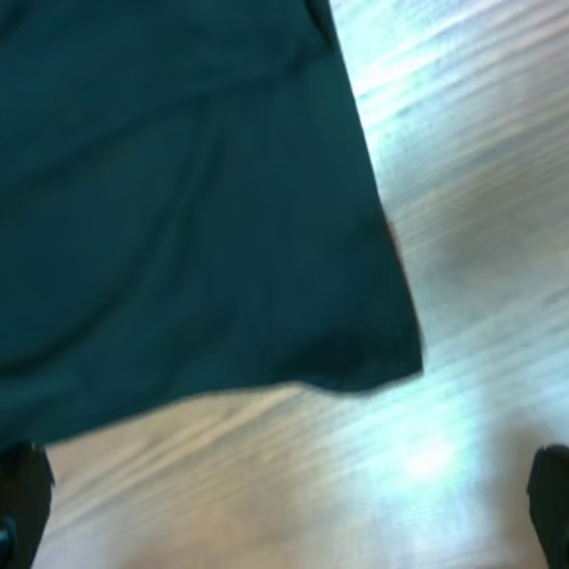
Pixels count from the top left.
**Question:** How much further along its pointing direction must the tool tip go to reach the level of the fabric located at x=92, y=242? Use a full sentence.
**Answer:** The gripper's remaining advance to be level with the fabric located at x=92, y=242 is 27.7 cm.

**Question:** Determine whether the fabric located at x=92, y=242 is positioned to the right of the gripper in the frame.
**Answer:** No

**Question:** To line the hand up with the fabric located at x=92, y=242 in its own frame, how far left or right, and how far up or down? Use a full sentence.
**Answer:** Move the gripper 14.5 cm to the left and 5.7 cm down.

